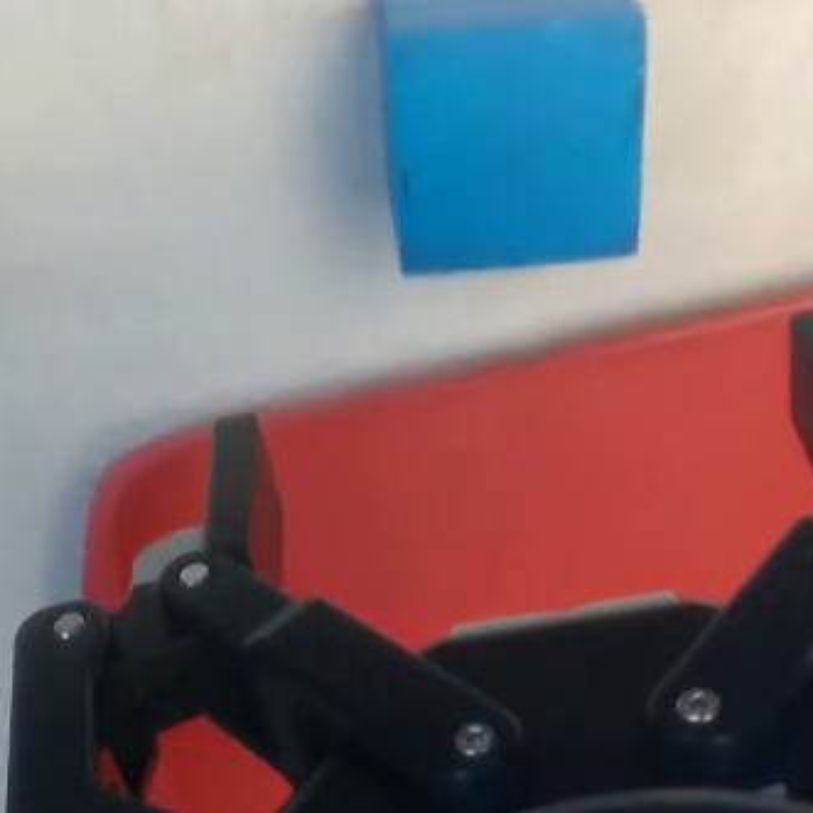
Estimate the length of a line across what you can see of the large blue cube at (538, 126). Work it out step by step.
True size ≈ 4.9 cm
Edges: (386, 126), (642, 126)
Apparent size = 642 − 386 = 256 px
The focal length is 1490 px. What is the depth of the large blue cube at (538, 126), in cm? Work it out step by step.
Distance from the camera = focal length × true size ÷ apparent size = 1490 × 4.9 ÷ 256 = 28.5 cm
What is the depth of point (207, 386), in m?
0.380
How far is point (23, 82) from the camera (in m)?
0.338
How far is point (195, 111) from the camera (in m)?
0.342
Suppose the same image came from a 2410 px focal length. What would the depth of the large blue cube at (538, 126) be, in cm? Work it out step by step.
Distance from the camera = focal length × true size ÷ apparent size = 2410 × 4.9 ÷ 256 = 46.1 cm
